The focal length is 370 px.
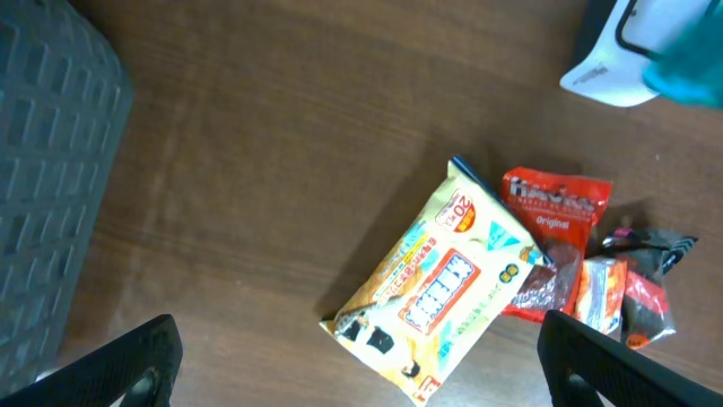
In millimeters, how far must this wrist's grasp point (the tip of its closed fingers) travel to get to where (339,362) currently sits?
313

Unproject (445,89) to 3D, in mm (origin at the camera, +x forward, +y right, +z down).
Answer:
(381, 87, -119)

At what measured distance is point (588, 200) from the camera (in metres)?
0.362

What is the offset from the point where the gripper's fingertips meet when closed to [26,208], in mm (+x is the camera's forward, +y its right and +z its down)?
(138, -215, -31)

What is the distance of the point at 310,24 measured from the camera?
0.367 meters

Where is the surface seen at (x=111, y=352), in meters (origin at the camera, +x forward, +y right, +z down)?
(0.071, -0.049, 0.029)

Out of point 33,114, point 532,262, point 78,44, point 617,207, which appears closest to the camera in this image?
point 33,114

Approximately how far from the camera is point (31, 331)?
0.285 m

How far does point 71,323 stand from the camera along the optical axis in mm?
353

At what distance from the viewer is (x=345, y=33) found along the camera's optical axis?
0.370 meters

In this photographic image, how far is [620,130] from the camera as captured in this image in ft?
1.309

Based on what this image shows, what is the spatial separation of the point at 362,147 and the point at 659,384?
1.078 ft

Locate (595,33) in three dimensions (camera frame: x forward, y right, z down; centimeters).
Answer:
(34.0, 21.9, -16.0)

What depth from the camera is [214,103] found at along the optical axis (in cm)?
36.0

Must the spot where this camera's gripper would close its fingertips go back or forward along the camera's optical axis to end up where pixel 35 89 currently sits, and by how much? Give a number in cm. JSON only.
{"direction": "forward", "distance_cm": 11.7}

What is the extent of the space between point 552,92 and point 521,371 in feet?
0.998

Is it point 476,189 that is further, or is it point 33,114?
point 476,189

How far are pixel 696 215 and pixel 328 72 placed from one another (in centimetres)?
43.8

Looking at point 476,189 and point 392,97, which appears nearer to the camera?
point 476,189

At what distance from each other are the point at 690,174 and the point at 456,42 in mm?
304

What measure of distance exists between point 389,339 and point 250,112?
0.849ft

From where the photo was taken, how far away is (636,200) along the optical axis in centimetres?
40.3

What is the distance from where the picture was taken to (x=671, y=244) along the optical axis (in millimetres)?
380

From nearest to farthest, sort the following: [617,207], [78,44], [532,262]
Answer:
[78,44]
[532,262]
[617,207]

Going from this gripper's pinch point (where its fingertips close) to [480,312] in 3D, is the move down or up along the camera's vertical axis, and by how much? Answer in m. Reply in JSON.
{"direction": "down", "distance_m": 0.070}

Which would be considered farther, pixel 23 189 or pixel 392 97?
pixel 392 97

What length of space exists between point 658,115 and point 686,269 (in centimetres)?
17.6
